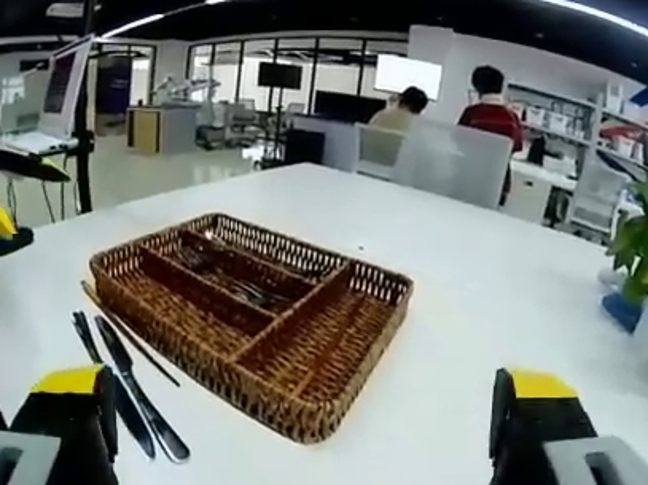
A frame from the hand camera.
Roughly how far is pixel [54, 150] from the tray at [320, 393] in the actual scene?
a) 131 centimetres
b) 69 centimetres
b)
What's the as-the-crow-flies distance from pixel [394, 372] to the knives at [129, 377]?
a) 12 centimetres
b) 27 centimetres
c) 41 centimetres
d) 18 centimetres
b)
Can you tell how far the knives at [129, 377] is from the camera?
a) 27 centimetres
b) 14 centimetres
a)
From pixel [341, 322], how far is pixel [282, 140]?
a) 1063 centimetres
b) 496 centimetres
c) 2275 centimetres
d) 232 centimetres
b)
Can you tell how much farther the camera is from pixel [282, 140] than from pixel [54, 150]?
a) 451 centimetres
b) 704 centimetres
a)
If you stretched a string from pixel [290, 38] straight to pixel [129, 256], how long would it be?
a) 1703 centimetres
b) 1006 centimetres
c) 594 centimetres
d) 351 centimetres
c)
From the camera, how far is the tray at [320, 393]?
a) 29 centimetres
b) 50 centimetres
a)
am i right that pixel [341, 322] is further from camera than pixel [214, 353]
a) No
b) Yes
b)
